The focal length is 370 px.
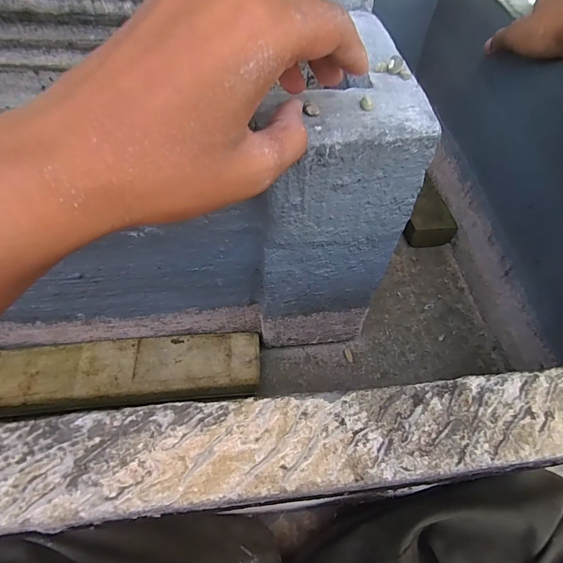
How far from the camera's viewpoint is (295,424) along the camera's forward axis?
0.456 feet

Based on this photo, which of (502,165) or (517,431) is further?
(502,165)

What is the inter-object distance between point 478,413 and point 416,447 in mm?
31

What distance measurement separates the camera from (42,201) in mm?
112

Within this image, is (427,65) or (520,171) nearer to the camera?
(520,171)

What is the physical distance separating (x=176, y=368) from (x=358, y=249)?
196mm

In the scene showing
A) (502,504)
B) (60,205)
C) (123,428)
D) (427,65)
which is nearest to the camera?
(60,205)

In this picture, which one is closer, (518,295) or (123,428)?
(123,428)

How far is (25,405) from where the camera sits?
12.67 inches

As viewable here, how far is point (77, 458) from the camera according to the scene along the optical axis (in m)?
0.130

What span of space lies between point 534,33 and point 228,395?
1.354 feet

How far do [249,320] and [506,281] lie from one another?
0.278m

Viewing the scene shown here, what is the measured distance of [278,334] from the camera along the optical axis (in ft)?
1.186

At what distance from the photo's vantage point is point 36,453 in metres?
0.131

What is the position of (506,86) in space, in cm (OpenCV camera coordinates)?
(24.1, -20.8, 39.6)

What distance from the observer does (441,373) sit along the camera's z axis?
393 mm

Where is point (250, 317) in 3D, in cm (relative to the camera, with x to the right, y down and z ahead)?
(-2.9, 3.6, 36.3)

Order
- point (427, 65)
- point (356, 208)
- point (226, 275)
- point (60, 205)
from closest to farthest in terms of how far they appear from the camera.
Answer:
point (60, 205) < point (356, 208) < point (226, 275) < point (427, 65)

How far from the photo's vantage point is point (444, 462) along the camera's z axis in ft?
0.435

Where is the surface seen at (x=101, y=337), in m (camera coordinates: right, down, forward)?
(-0.170, 0.053, 0.356)

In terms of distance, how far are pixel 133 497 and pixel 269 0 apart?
0.164 meters

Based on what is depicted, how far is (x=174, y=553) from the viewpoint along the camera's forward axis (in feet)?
1.157

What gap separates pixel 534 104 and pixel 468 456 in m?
0.368
